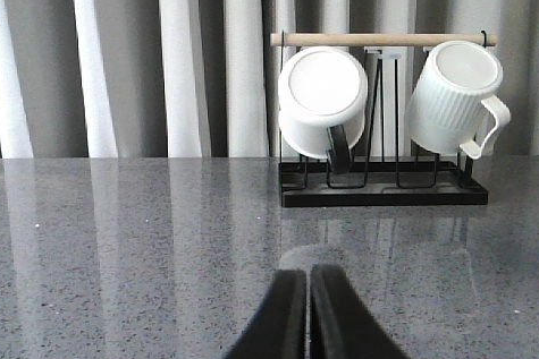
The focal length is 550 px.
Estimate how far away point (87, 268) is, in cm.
44.6
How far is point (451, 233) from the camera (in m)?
0.523
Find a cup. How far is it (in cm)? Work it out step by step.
Pixel: (453, 97)
Edges: (441, 153), (485, 48)
Apparent size = sqrt((485 - 441)^2 + (153 - 48)^2) = 114 px
Actual size: about 11.7 cm
Distance from the camera = focal length * actual size / apparent size = 550 * 11.7 / 114 = 56.4 cm
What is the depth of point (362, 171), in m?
0.709
